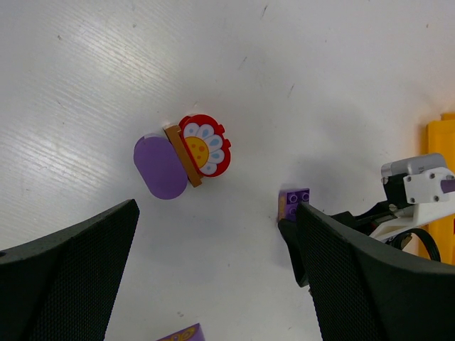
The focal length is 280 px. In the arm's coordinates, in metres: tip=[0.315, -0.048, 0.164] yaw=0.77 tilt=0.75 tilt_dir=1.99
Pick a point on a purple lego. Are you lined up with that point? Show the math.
Purple lego: pixel (289, 198)
Spot straight below the gripper: (181, 167)
Error right in the picture ≈ 0.127 m
Error up in the picture ≈ -0.043 m
Picture right, in the arm's axes = (cos(yaw), sin(yaw)) = (cos(0.77), sin(0.77)) = (0.718, 0.696)
Picture up, in the arm's axes = (-sin(yaw), cos(yaw)) = (-0.696, 0.718)
Move = error right × picture right + error up × picture up = 0.127 × (0.718, 0.696) + (-0.043) × (-0.696, 0.718) = (0.121, 0.058) m
New position = tip + move = (0.315, -0.048) + (0.121, 0.058) = (0.436, 0.010) m
Distance to move = √(0.121² + 0.058²) = 0.134 m
Lined up (within 0.02 m)? 0.134 ≥ 0.02, so no
